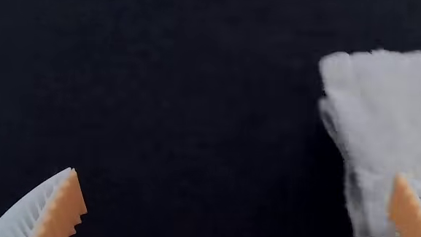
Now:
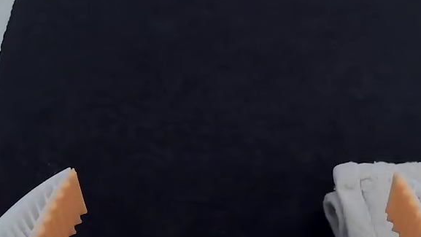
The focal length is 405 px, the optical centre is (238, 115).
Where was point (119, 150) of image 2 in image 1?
[88, 90]
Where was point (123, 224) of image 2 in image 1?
[94, 173]
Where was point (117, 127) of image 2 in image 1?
[87, 66]
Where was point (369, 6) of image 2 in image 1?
out of view
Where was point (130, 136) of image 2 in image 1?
[100, 73]
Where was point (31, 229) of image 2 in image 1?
on the gripper
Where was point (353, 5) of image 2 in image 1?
out of view
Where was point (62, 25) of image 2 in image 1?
out of view
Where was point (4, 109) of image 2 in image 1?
out of view
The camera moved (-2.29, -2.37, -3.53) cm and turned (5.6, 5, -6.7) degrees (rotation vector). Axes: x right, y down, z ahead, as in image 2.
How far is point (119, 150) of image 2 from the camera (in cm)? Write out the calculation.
Match in image 1: (88, 90)
Lens distortion: too large to triangulate
Depth by eye ≈ 21.8 cm
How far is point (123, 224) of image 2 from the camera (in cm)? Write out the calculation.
Match in image 1: (94, 173)
Lens distortion: too large to triangulate
Depth by eye ≈ 19.7 cm
